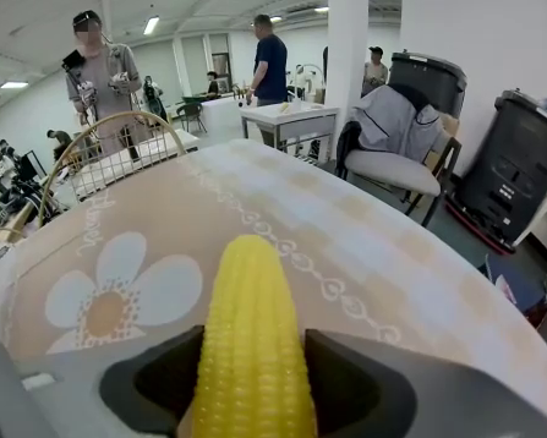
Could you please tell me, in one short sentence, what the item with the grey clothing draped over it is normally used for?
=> It is a chair, which is normally used for sitting on.
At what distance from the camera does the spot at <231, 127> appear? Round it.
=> 376 centimeters
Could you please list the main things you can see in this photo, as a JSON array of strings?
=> ["corn cob", "gripper", "patterned tablecloth", "people", "chairs", "clothing on a chair", "large black bins", "white table", "wire basket", "ceiling lights"]
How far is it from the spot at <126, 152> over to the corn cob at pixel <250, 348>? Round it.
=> 132 centimeters
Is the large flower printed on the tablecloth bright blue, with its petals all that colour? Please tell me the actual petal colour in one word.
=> White
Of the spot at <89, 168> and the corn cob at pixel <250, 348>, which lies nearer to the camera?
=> the corn cob at pixel <250, 348>
